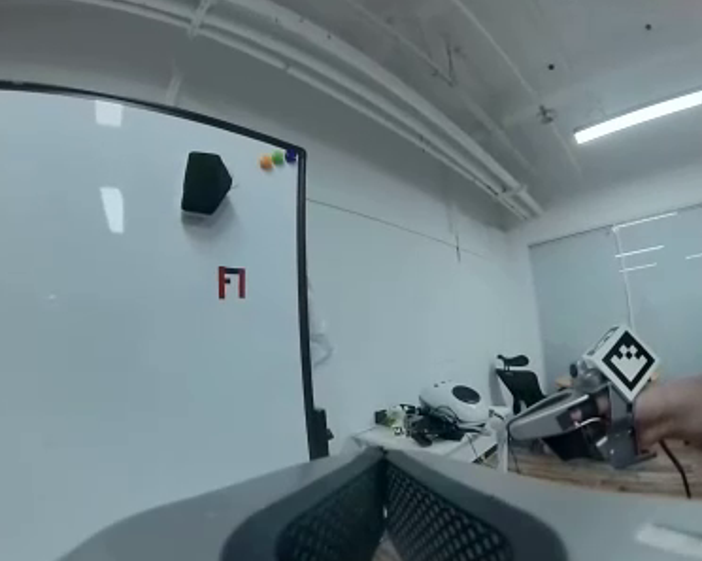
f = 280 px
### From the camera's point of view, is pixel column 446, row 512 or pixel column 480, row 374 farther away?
Pixel column 480, row 374

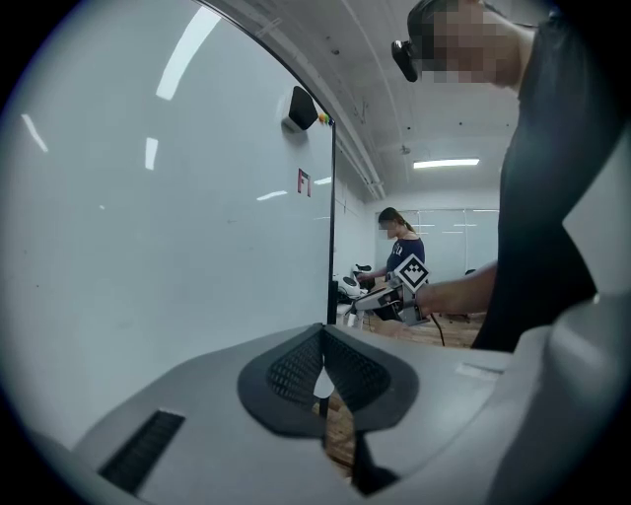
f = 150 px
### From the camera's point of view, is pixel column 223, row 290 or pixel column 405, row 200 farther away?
Pixel column 405, row 200

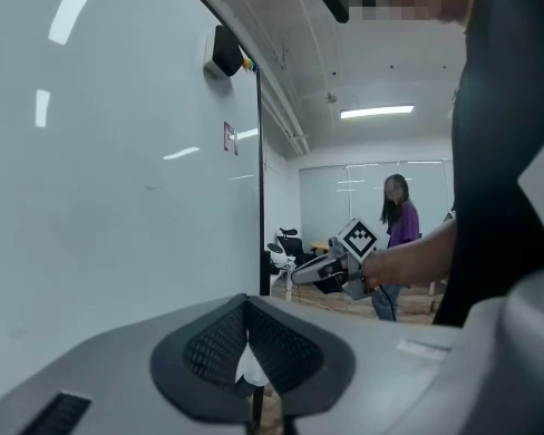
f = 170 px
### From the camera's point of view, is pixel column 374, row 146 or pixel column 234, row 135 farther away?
Pixel column 374, row 146

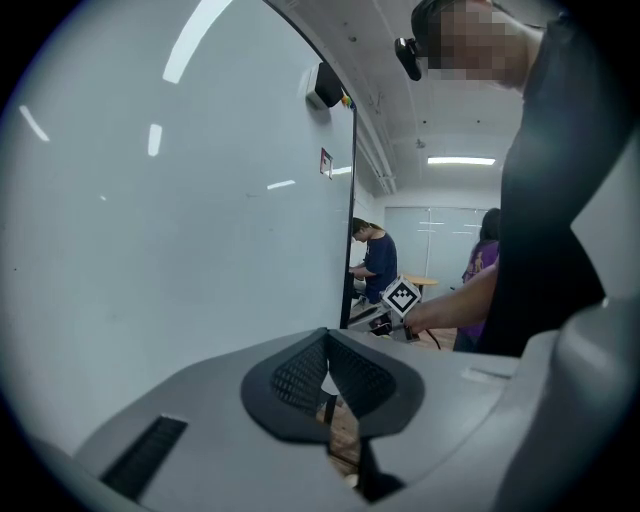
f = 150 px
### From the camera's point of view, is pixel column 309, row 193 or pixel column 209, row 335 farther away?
Pixel column 309, row 193

